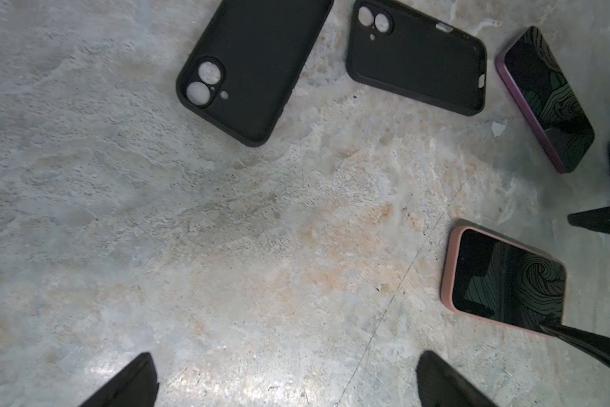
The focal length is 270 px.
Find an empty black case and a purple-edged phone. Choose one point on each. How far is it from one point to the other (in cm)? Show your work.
Empty black case: pixel (255, 54), depth: about 21.2 cm
Purple-edged phone: pixel (547, 100), depth: about 29.2 cm
Gap in the image plane: about 30.8 cm
Depth gap = 29.2 - 21.2 = 8.0 cm
Straight-line distance = sqrt(gap in the image plane^2 + depth gap^2) = sqrt(30.8^2 + 8.0^2) = 31.8 cm
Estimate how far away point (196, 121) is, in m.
0.199
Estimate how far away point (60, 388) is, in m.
0.166
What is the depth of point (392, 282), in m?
0.235
